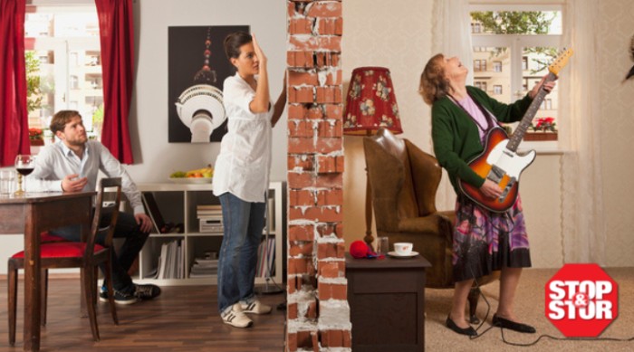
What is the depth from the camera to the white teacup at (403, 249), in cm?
265.1
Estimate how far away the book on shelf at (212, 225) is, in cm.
423.8
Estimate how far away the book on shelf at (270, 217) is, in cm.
432.8
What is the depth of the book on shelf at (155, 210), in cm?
424.6
